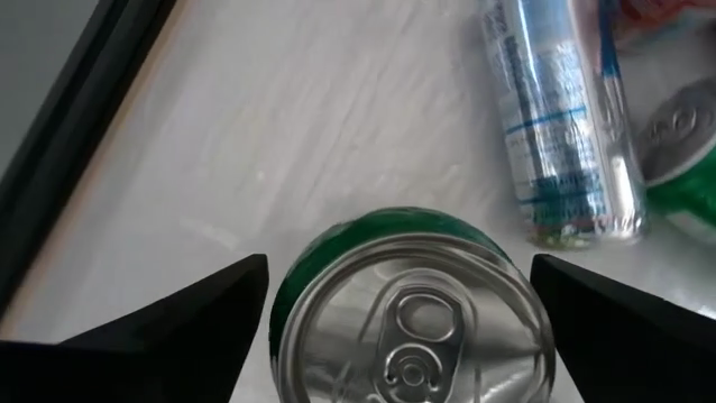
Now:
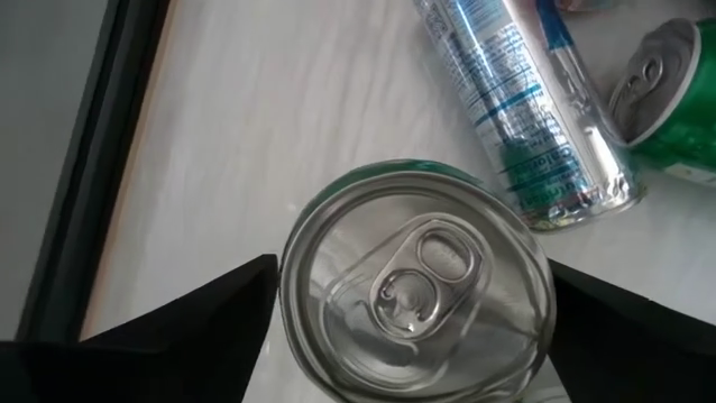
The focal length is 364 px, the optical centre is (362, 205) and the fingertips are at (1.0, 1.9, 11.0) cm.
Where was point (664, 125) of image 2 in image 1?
[684, 175]
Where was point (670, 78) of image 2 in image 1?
[699, 130]
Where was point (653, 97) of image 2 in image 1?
[679, 145]
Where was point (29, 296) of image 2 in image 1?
out of view
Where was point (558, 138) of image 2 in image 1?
[588, 162]
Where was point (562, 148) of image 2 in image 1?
[590, 173]
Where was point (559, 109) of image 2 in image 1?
[597, 134]
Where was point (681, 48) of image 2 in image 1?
[714, 107]
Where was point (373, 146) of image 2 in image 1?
[393, 132]
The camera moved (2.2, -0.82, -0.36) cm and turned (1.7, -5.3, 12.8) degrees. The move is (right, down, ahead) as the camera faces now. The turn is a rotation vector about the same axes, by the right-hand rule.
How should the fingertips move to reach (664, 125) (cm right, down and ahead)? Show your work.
In image 1: (684, 175)
Lens distortion: small
With the camera's turn undone = (684, 175) rotated by (-1.7, 5.3, -12.8) degrees = (732, 103)
Parallax in x = 732 - 664 = 68 px
Pixels from centre = 732 - 362 = 370 px
Depth = (focal length * move right - pixels from centre * move ahead) / parallax = (364 * 2.2 - 370 * (-0.36)) / 68 = (800.8 - (-133.2)) / 68 = 934 / 68 = 13.7 cm
Right of the camera ≈ 11.5 cm
Down from the camera ≈ -3.1 cm
Offset = (right, down, depth) - fingertips = (11.5, -3.1, 13.7) - (1.0, 1.9, 11.0) = (10.5, -5.0, 2.7) cm
Between the fingers? no
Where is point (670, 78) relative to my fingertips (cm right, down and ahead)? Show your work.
In image 1: (699, 130)
Lens distortion: small
With the camera's turn undone = (699, 130) rotated by (-1.7, 5.3, -12.8) degrees = (737, 52)
Parallax in x = 737 - 670 = 67 px
Pixels from centre = 737 - 362 = 375 px
Depth = (focal length * move right - pixels from centre * move ahead) / parallax = (364 * 2.2 - 375 * (-0.36)) / 67 = (800.8 - (-135)) / 67 = 935.8 / 67 = 14.0 cm
Right of the camera ≈ 12.0 cm
Down from the camera ≈ -5.0 cm
Offset = (right, down, depth) - fingertips = (12.0, -5.0, 14.0) - (1.0, 1.9, 11.0) = (11.0, -6.9, 3.0) cm
Between the fingers? no
